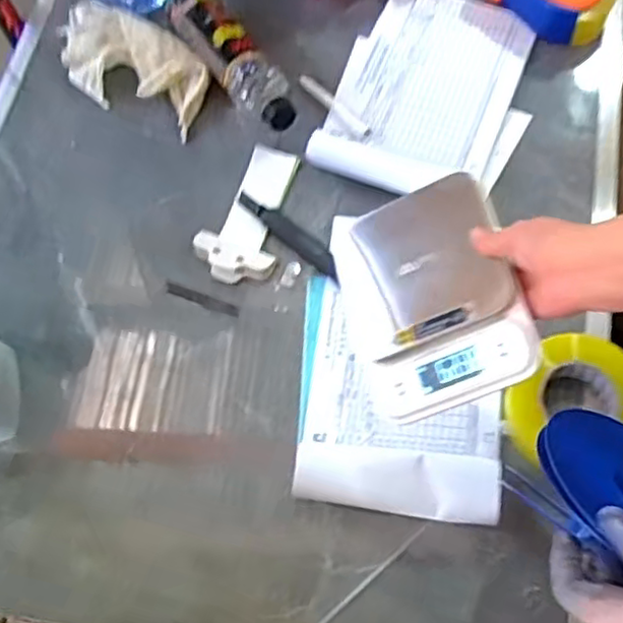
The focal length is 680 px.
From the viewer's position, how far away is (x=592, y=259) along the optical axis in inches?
17.30

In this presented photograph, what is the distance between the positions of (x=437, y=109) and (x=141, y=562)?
2.047 feet

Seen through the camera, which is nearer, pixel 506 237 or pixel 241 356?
pixel 506 237

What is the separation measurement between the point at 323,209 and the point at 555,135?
0.307 meters

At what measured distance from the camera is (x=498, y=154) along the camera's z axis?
0.827 metres

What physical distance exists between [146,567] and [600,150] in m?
0.717

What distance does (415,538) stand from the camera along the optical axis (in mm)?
670

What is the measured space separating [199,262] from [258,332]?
11.2 cm

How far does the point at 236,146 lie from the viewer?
0.872 m

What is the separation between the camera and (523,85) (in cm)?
85.5

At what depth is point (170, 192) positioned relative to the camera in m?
0.857

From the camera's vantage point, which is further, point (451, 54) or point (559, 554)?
point (451, 54)

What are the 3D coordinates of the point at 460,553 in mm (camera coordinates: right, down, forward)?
(150, 241, 663)

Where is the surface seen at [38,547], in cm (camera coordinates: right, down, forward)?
(-27.0, 23.6, 70.9)

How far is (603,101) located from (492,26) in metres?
0.178

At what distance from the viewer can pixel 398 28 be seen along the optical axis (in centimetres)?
90.8

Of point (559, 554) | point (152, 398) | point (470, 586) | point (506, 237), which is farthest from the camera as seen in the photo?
point (152, 398)

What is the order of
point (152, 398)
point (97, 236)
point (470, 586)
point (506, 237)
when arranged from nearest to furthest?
point (506, 237), point (470, 586), point (152, 398), point (97, 236)

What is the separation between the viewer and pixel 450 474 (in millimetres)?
673

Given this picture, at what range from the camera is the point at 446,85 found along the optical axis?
87.0cm

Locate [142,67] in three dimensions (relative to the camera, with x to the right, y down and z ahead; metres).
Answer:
(-0.212, -0.312, 0.913)

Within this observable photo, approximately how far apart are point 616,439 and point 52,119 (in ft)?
2.486
